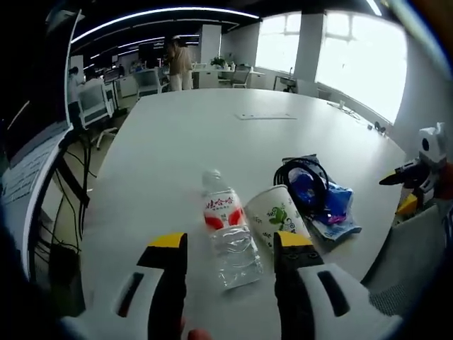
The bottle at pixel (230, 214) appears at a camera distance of 6.5 inches.
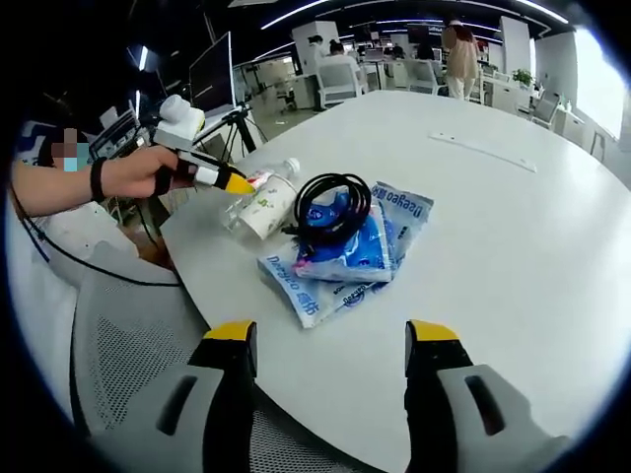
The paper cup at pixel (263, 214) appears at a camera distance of 10.5 inches.
